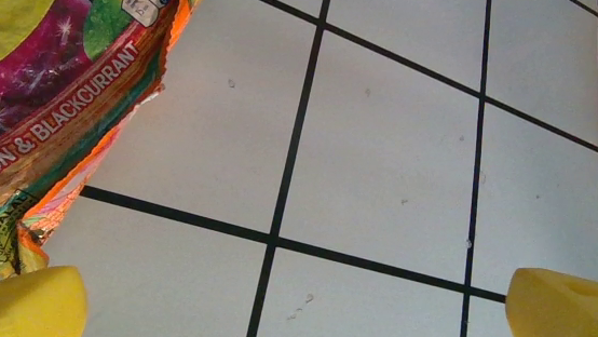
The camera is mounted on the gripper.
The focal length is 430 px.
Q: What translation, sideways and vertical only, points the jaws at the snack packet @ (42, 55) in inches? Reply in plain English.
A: Slide 2.9 inches to the left and 1.5 inches up.
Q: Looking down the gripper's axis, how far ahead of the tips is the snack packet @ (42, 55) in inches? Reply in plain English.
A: 2.1 inches or so.
